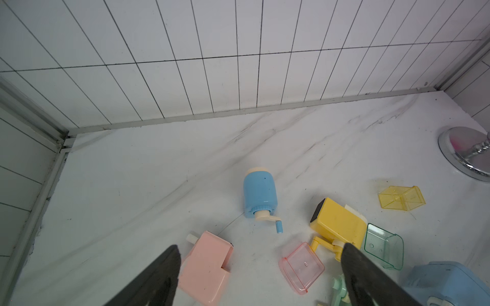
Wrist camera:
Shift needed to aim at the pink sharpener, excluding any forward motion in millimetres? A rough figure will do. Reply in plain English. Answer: Needs 68 mm left and 158 mm down to point at the pink sharpener.
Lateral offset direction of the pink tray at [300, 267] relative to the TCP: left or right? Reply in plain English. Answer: I'd say right.
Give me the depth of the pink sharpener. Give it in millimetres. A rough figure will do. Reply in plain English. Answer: About 245 mm.
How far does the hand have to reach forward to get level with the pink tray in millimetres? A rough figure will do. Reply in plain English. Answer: 105 mm forward.
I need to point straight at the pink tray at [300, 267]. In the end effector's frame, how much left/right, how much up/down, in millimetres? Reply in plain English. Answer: The alignment correction needed for the pink tray at [300, 267] in the tool frame is 74 mm right and 186 mm down.
